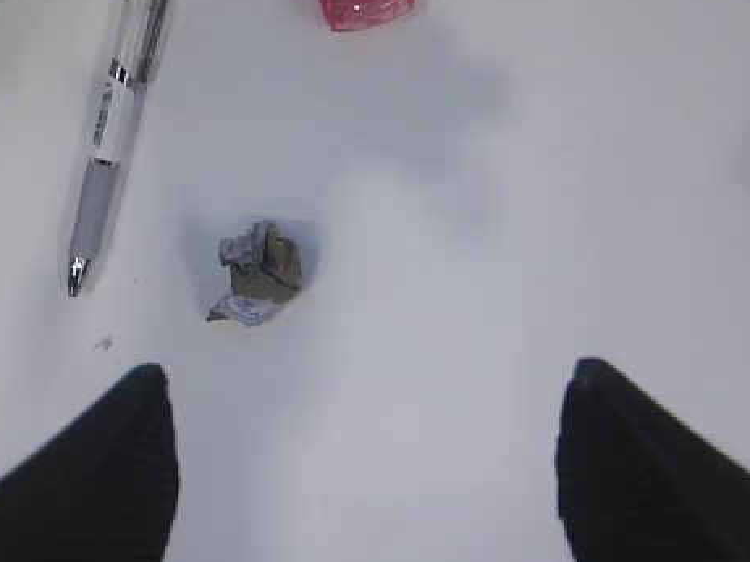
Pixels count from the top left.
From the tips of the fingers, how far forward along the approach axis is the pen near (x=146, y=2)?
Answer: Around 22.9 cm to go.
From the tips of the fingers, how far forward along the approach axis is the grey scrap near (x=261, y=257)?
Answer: Around 17.2 cm to go.
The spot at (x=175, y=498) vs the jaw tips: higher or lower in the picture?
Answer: In the picture, the spot at (x=175, y=498) appears lower than the jaw tips.
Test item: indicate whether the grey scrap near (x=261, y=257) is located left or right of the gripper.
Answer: Looks like left.
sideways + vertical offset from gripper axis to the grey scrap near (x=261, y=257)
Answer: Move 3.6 cm to the left and 6.7 cm down.
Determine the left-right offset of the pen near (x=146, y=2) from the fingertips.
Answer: About 8.2 cm to the left.
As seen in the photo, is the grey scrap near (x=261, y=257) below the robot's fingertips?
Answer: No.
